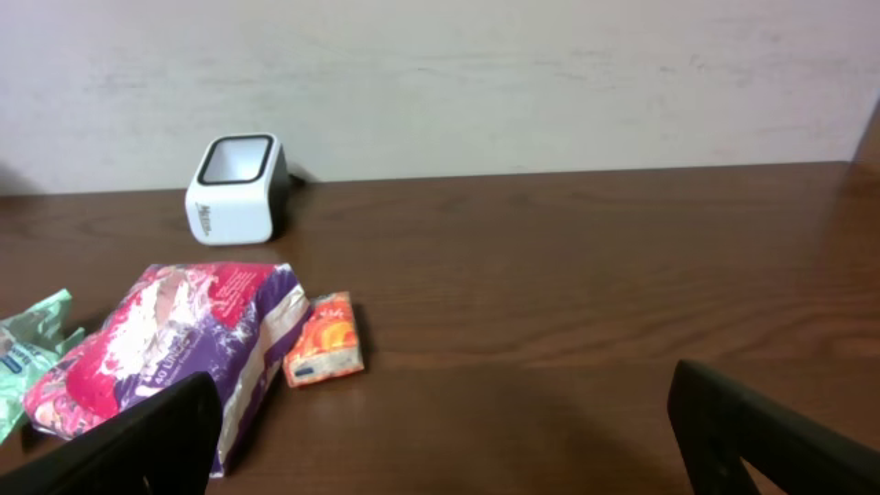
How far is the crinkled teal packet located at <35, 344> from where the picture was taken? 296 mm
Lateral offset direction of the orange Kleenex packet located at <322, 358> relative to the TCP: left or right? Left
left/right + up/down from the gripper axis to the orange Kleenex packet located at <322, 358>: 76 mm left, 119 mm down
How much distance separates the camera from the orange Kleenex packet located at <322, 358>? 295 mm
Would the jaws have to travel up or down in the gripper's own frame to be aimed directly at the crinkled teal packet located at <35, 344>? Down
